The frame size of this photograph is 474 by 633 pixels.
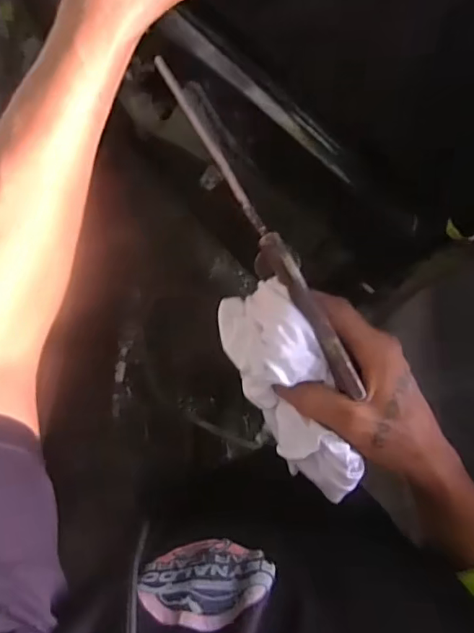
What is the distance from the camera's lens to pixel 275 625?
9.78 inches

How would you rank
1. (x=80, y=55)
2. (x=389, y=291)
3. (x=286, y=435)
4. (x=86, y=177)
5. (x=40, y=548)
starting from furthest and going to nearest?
(x=389, y=291)
(x=286, y=435)
(x=86, y=177)
(x=80, y=55)
(x=40, y=548)

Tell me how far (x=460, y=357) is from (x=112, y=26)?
2.763ft

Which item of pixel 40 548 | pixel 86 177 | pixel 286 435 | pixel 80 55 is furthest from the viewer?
pixel 286 435

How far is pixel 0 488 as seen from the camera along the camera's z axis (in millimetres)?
240

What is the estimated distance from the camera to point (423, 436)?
35.3cm

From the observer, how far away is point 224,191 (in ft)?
3.217

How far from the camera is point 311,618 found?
0.260 meters

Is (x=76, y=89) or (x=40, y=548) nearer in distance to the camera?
(x=40, y=548)

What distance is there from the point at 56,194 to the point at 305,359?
193 millimetres

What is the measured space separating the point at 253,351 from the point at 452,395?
72.8 centimetres

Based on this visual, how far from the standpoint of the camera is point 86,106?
31.0 centimetres

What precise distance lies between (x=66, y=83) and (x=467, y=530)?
40.6 cm

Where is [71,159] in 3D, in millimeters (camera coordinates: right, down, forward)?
(-101, -96, 313)

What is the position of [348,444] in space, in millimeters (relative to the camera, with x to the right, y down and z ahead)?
(76, 87, 344)

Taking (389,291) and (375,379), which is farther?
(389,291)

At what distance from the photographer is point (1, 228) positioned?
0.294 m

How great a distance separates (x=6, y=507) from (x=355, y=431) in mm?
220

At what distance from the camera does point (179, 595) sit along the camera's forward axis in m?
0.269

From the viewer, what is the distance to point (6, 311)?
299mm

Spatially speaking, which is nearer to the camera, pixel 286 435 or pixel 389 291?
pixel 286 435

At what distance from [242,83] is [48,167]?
0.533m

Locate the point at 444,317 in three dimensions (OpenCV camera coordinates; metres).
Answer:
(0.399, 0.004, 0.994)
